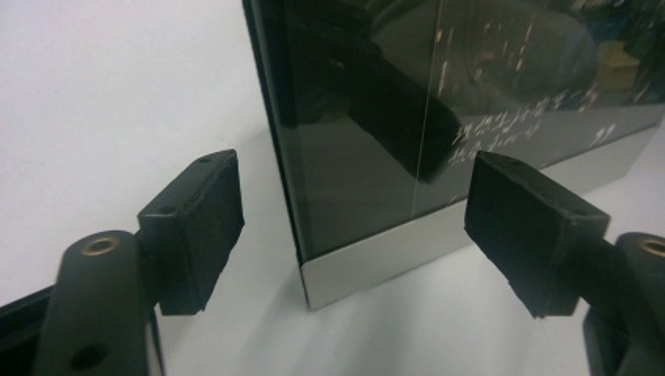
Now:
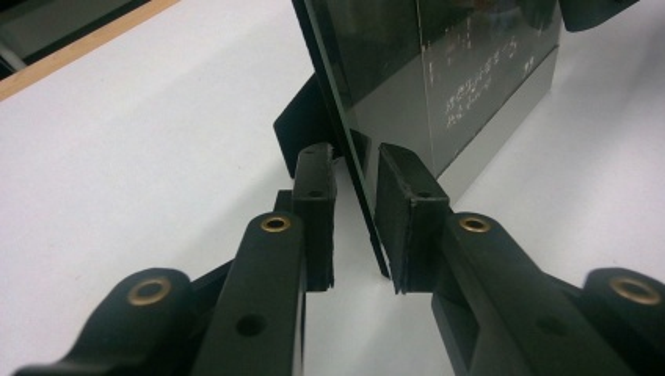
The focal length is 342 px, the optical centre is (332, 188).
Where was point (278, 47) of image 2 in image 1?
[175, 48]
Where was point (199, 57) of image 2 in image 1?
[55, 56]
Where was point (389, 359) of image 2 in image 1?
out of view
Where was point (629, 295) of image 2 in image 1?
on the gripper
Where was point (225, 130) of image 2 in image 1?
[95, 176]
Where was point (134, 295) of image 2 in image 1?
on the gripper
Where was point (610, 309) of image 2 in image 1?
on the gripper
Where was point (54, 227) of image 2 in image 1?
out of view
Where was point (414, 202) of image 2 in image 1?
on the gripper
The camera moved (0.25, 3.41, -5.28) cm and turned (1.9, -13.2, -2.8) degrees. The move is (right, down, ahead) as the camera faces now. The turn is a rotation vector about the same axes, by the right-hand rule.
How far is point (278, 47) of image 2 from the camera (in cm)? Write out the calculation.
In image 1: (175, 48)
Lens distortion: small
Corrected for the turn = (175, 48) rotated by (-1.9, 13.2, 2.8) degrees = (270, 65)
Disparity in y = 65 − 47 = 18 px
Pixels from centre = 65 − 188 = -123 px
Depth = (focal length × move down − pixels from centre × move ahead) ÷ disparity = (342 × 3.41 − (-123) × (-5.28)) ÷ 18 = (1166.22 − 649.44) ÷ 18 = 516.78 ÷ 18 = 28.7 cm
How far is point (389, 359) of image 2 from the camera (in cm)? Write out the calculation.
In image 1: out of view, so can't triangulate
Depth by eye ≈ 13.2 cm
